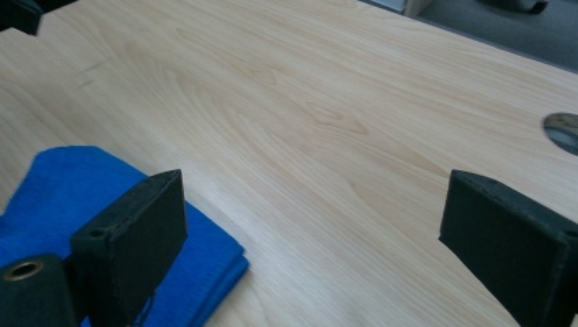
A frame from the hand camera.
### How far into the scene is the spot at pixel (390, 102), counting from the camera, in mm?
264 mm

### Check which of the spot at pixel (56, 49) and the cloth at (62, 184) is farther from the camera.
the spot at pixel (56, 49)

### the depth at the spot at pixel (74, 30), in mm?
346 mm

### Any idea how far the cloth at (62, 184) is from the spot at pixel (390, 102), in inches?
10.0 in

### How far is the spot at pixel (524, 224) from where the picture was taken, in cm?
6.6 cm

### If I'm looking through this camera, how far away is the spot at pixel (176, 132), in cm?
24.9 cm

